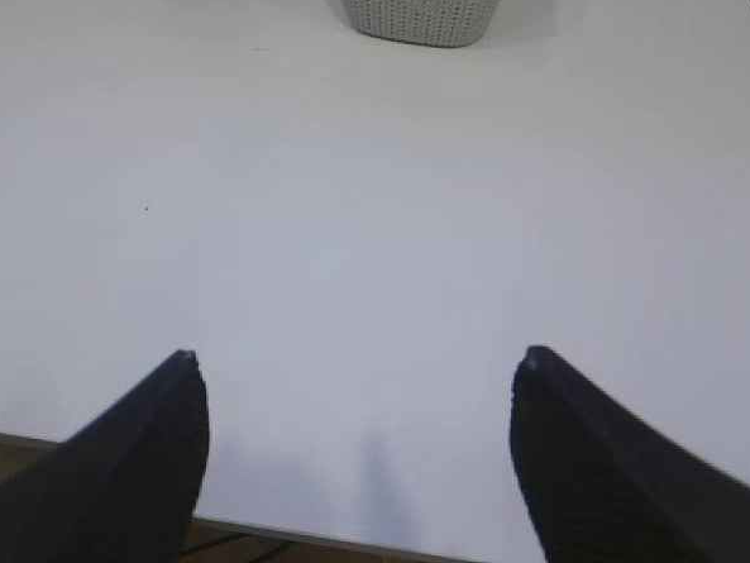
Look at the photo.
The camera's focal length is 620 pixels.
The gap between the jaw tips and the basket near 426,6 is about 0.44 m.
